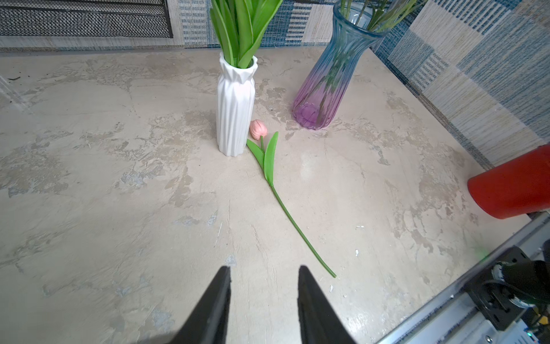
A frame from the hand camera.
For the stem at 276,194 to come in line with the fixed gripper, does it have to move right? (Y/N)
=> N
For avoiding the white vase at 235,81, which lateral direction is correct for the gripper?
=> Right
If the pink tulip at 258,130 were slid to the stem at 276,194, which way would it move in the image, down or up?
=> Down
If the white vase at 235,81 were pushed to the pink tulip at 258,130, would it move closer to the viewer or farther from the viewer?
=> Farther
